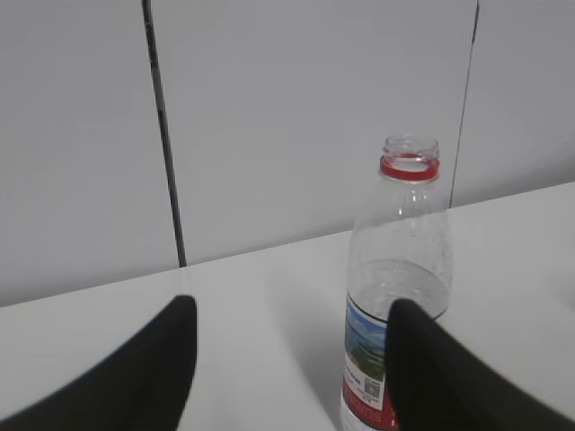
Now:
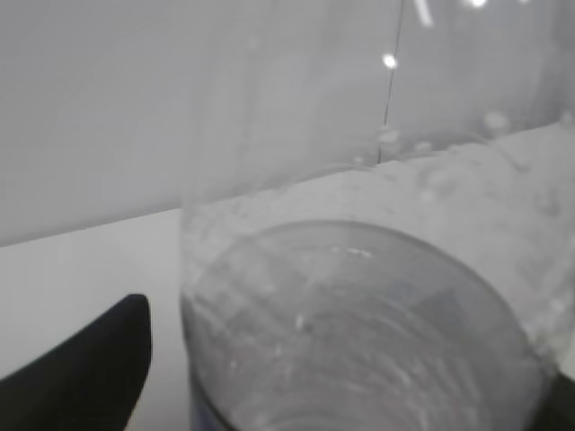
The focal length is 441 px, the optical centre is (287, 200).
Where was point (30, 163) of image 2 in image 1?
[230, 213]
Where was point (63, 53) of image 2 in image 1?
[252, 153]
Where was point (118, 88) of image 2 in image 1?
[277, 169]
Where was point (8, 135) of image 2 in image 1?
[221, 198]
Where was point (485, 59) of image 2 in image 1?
[540, 124]
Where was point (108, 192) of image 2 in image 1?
[267, 228]
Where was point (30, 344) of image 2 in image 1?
[243, 311]
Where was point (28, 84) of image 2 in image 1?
[233, 171]
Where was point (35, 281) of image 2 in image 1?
[236, 280]
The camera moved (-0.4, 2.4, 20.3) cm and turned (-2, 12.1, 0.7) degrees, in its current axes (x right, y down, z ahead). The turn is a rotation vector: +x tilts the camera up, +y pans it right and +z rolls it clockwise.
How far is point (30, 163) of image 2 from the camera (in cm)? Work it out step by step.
Same point in image 1: (230, 213)
Lens distortion: small
Without the rotation = (230, 213) rotated by (2, -12.1, -0.7) degrees = (131, 199)
Shift in x = 131 - 30 = 101 px
Pixels from centre = 131 - 287 = -156 px
Depth = (focal length × move right - pixels from centre × move ahead) / shift = (441 × (-0.4) - (-156) × 20.3) / 101 = (-176.4 - (-3166.8)) / 101 = 2990.4 / 101 = 29.6 cm
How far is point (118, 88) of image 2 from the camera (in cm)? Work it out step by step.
Same point in image 1: (277, 169)
Lens distortion: small
Without the rotation = (277, 169) rotated by (2, -12.1, -0.7) degrees = (181, 153)
Shift in y = 153 - 88 = 65 px
Pixels from centre = 153 - 200 = -47 px
Depth = (focal length × move down - pixels from centre × move ahead) / shift = (441 × 2.4 - (-47) × 20.3) / 65 = (1058.4 - (-954.1)) / 65 = 2012.5 / 65 = 31.0 cm
